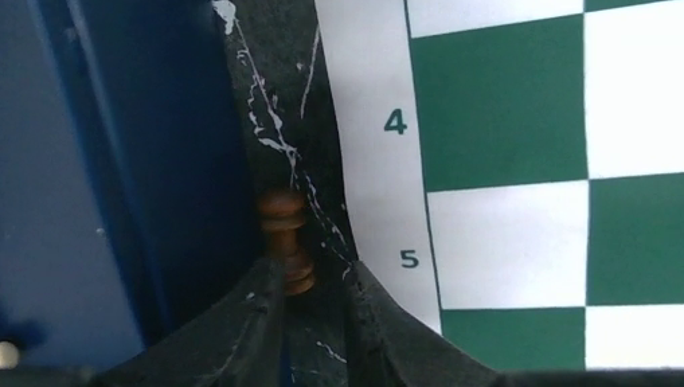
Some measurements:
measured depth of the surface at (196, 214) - 126 mm
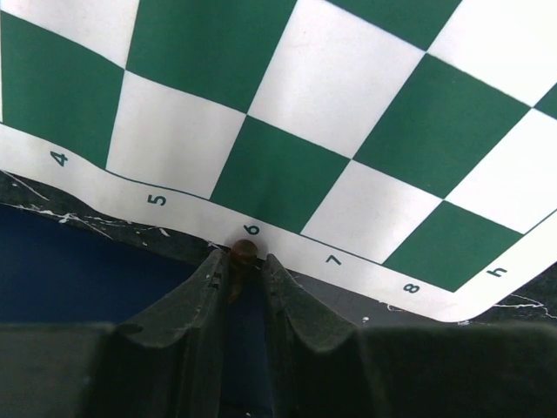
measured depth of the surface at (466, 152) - 123 mm
